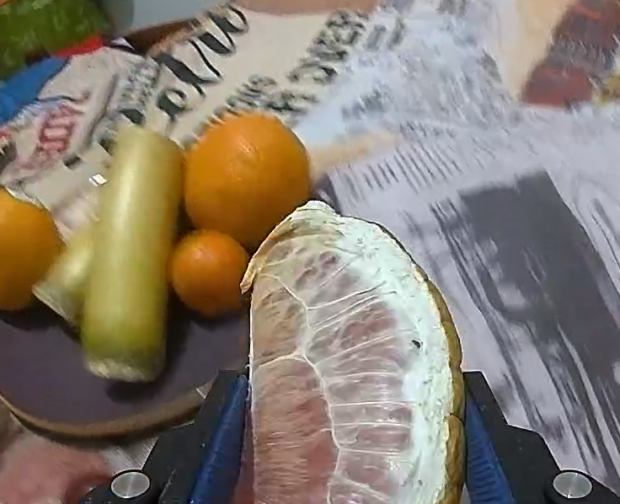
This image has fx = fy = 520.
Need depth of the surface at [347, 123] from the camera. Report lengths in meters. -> about 0.350 m
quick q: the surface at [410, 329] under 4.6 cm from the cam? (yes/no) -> no
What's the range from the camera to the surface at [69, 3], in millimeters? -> about 1472 mm
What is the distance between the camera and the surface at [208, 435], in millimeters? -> about 93 mm
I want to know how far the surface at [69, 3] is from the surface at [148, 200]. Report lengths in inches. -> about 65.5 in
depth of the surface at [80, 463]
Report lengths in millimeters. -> about 189 mm
